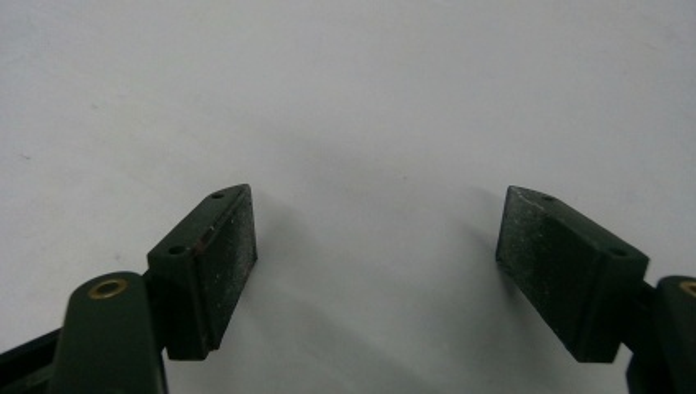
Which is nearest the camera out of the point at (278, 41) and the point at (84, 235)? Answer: The point at (84, 235).
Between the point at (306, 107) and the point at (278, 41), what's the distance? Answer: 36 millimeters.
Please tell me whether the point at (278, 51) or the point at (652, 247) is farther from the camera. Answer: The point at (278, 51).
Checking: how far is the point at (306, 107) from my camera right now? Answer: 127 millimeters.
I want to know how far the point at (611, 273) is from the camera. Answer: 61 millimeters.
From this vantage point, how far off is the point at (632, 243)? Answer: 104 millimeters.
